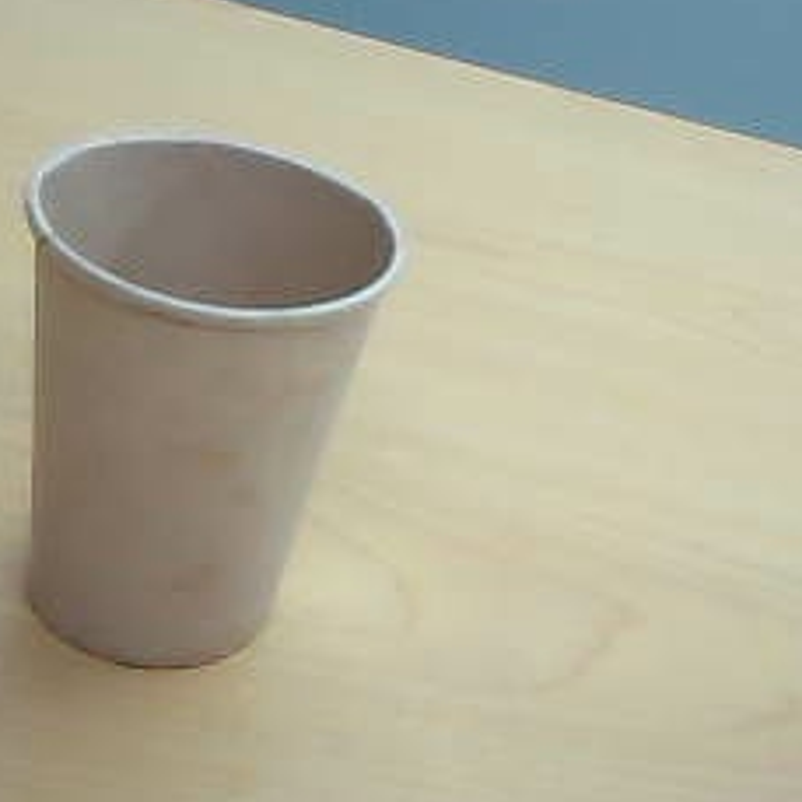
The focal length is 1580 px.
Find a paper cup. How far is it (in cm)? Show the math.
Location: (211, 274)
Edge pixels: (211, 141), (211, 660)
Span in pixels = 660 − 141 = 519 px
True span ≈ 11.0 cm
Distance = focal length × true span ÷ span in pixels = 1580 × 11.0 ÷ 519 = 33.5 cm
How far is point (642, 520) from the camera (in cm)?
42.8
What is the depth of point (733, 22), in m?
0.710
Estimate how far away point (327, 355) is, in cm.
30.0
